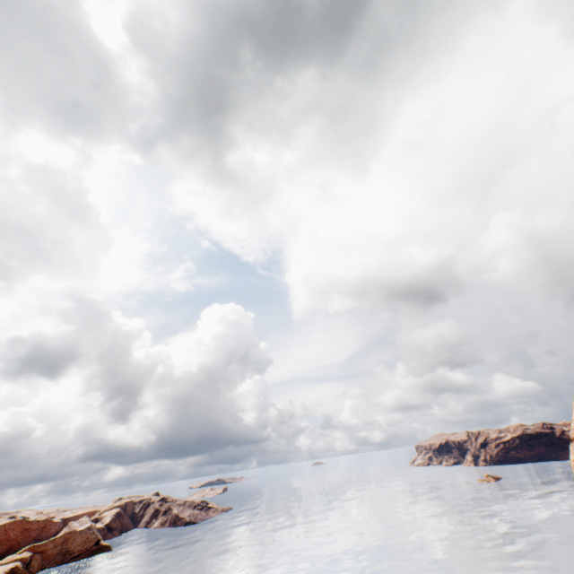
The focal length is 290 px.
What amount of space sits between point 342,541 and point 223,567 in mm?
26091

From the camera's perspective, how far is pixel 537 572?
4034 centimetres

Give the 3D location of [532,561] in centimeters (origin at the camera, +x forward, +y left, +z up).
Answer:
(4338, -3707, -4155)

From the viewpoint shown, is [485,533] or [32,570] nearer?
[485,533]

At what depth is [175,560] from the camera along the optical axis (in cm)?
6831

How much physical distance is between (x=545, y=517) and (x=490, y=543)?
800 inches

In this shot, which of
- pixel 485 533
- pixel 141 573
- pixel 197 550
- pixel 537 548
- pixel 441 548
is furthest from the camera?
pixel 197 550

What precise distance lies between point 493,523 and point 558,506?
62.1ft

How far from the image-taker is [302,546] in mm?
65062

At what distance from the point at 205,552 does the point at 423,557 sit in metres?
51.9

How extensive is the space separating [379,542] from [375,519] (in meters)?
19.4

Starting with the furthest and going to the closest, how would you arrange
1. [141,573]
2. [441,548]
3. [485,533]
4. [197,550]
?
[197,550] > [141,573] > [485,533] > [441,548]

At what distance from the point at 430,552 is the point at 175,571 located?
52.3 m

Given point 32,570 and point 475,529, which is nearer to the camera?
point 475,529

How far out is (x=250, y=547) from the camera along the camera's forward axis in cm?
6988

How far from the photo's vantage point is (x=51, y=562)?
78.1 metres

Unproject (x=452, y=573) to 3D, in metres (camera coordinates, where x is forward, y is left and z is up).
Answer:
(43.56, -25.12, -43.49)

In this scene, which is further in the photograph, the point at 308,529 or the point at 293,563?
the point at 308,529

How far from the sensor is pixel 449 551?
51.4 m

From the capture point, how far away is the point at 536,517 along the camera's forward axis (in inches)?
2425

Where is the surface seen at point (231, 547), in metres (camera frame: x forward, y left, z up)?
(72.12, 13.86, -65.48)

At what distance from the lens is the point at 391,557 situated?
2064 inches

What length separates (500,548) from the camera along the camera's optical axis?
4944 centimetres
